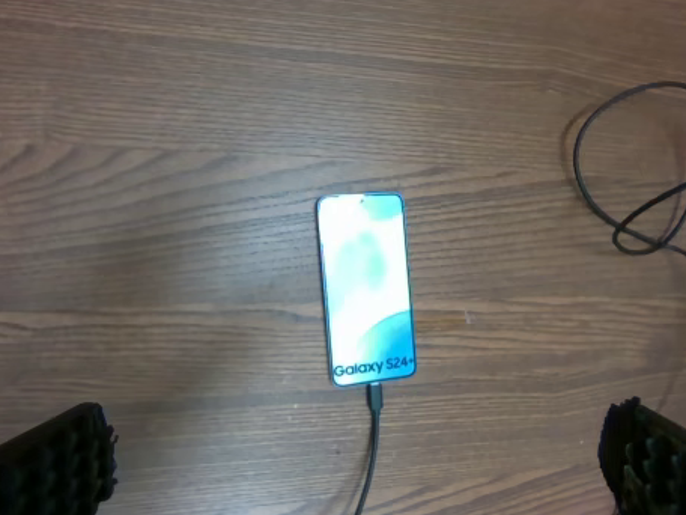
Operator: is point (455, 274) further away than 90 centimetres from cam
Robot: nope
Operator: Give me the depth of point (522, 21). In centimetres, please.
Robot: approx. 46.6 centimetres
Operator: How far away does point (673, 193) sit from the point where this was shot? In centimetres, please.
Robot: approx. 48.0 centimetres
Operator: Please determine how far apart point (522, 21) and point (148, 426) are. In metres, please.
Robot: approx. 0.488 metres
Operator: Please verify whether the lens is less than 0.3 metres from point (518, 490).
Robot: nope
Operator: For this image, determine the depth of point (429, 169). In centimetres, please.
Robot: approx. 43.7 centimetres
